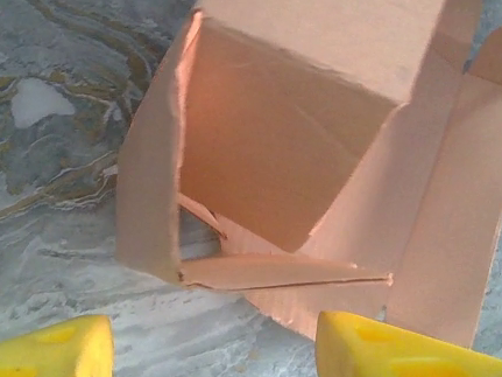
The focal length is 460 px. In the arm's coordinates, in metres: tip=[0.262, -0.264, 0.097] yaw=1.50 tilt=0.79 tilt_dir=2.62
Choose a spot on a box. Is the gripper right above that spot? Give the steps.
Box: pixel (310, 118)
Where the gripper would land: (122, 312)
Gap right in the picture ≈ 0.011 m
Gap up in the picture ≈ 0.042 m
Picture right, in the arm's axes = (cos(yaw), sin(yaw)) = (cos(1.50), sin(1.50)) = (0.071, 0.997)
Picture up, in the arm's axes = (-sin(yaw), cos(yaw)) = (-0.997, 0.071)
Move = gap right · picture right + gap up · picture up = 0.011 · (0.071, 0.997) + 0.042 · (-0.997, 0.071) = (-0.041, 0.014) m
Goal = tip + move = (0.262, -0.264) + (-0.041, 0.014) = (0.221, -0.250) m
Distance to move = √((-0.041)² + 0.014²) = 0.043 m
Lined up (within 0.02 m)? 0.043 ≥ 0.02, so no
